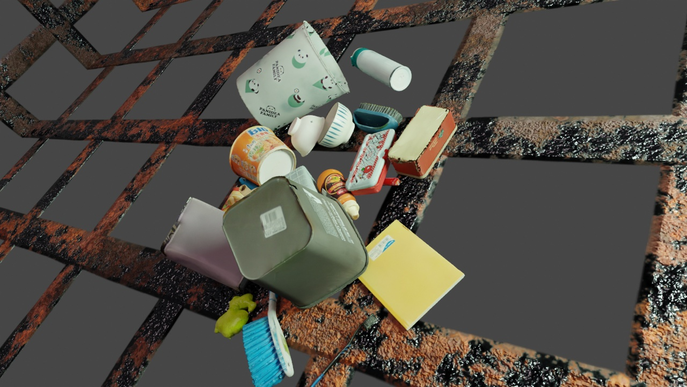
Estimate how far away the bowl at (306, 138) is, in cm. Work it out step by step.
Edges: (305, 115), (305, 156)
Physical size ~ 10.7 cm
Size in the image = 156 - 115 = 41 px
Focal length ~ 490 px
Depth = focal length * physical size / size in the image = 490 * 10.7 / 41 = 127.9 cm
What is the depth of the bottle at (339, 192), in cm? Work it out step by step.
Edges: (316, 179), (358, 215)
Physical size ~ 12.6 cm
Size in the image = sqrt((358 - 316)**2 + (215 - 179)**2) = 55 px
Depth = focal length * physical size / size in the image = 490 * 12.6 / 55 = 112.3 cm
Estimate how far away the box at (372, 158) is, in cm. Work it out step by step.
Edges: (371, 133), (371, 193)
Physical size ~ 13.8 cm
Size in the image = 193 - 133 = 60 px
Depth = focal length * physical size / size in the image = 490 * 13.8 / 60 = 112.7 cm
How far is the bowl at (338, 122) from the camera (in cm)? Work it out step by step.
Edges: (341, 103), (326, 147)
Physical size ~ 11.8 cm
Size in the image = sqrt((341 - 326)**2 + (147 - 103)**2) = 46 px
Depth = focal length * physical size / size in the image = 490 * 11.8 / 46 = 125.7 cm
